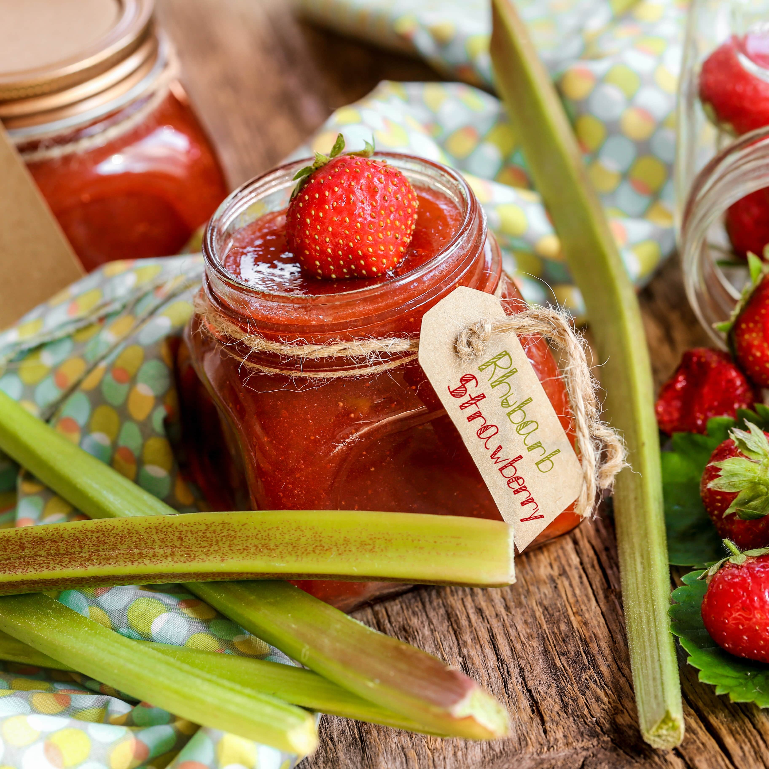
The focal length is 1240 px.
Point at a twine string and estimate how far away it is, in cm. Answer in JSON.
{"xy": [469, 349], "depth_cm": 27.7}
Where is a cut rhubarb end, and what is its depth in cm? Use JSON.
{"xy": [360, 657], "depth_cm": 26.1}
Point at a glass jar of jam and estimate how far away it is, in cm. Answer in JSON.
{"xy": [354, 397], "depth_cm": 28.3}
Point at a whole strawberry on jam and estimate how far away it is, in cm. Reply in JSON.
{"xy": [351, 215], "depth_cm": 27.3}
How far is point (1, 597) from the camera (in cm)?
29.0
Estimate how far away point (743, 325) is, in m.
0.33
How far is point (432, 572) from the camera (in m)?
0.27
